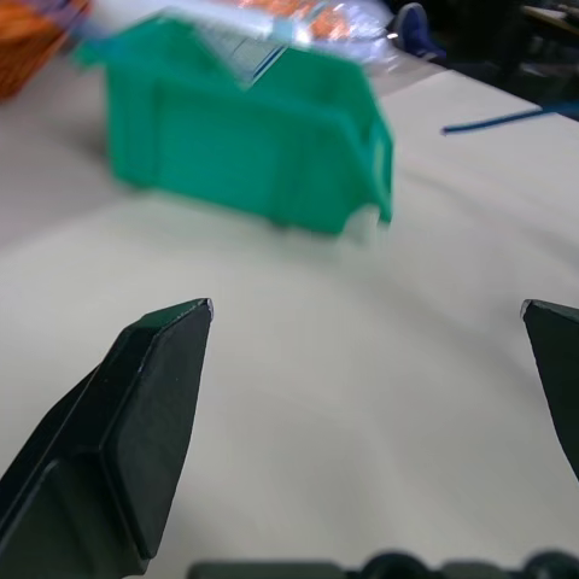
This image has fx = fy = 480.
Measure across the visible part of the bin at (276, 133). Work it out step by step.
Physical size ~ 17.1 cm
Opposite edges: (108, 92), (391, 161)
Size in pixels = sqrt((391 - 108)**2 + (161 - 92)**2) = 291 px
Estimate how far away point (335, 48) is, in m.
0.518
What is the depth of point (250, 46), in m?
0.305
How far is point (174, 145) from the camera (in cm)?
25.1
